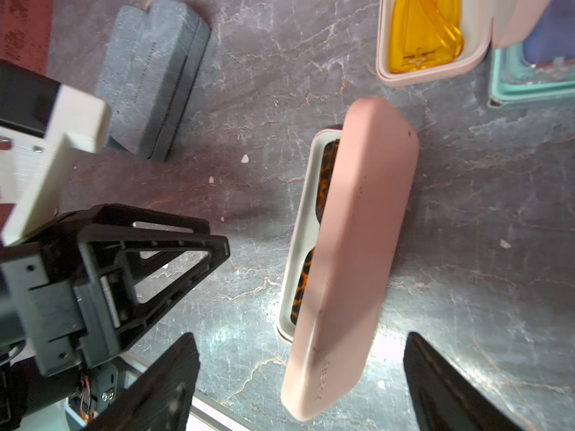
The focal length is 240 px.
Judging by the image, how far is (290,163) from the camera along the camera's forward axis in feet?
0.73

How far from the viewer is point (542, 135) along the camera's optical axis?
140 mm

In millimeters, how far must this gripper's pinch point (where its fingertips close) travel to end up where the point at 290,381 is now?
44

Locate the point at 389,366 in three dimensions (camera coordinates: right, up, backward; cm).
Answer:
(7.6, -10.5, -17.8)

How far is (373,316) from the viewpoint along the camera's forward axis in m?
0.17

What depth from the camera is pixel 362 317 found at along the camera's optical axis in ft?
0.49

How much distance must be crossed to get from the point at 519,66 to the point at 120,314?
0.26m

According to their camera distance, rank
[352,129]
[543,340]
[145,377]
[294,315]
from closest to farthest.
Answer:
[145,377]
[352,129]
[543,340]
[294,315]

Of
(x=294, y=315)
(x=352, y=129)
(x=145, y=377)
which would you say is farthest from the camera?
(x=294, y=315)

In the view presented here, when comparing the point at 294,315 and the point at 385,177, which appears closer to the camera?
the point at 385,177

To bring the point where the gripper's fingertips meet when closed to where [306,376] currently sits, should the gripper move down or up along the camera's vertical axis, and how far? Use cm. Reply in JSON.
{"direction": "down", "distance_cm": 2.6}

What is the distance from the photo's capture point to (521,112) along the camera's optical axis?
146 mm

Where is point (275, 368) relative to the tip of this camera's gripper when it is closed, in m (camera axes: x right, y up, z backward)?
(-0.015, -0.081, -0.128)

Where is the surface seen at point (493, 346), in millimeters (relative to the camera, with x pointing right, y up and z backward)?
(132, -78, -149)

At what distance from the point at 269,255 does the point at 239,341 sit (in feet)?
0.29

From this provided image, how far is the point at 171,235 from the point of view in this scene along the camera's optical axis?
152 mm

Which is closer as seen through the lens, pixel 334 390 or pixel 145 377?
pixel 145 377

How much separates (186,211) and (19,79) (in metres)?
0.17

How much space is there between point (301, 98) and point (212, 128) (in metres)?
0.11

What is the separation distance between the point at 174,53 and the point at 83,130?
0.17 metres

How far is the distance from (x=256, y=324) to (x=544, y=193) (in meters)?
0.24

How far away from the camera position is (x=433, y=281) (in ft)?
0.55

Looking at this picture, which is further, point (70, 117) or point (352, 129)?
point (70, 117)

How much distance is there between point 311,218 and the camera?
0.21 metres

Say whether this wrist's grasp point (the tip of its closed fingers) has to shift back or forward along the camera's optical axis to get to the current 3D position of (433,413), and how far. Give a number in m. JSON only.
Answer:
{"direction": "back", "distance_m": 0.021}

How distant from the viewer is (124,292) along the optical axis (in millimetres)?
140

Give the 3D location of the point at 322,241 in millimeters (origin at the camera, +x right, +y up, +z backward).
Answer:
(18, -12, -121)
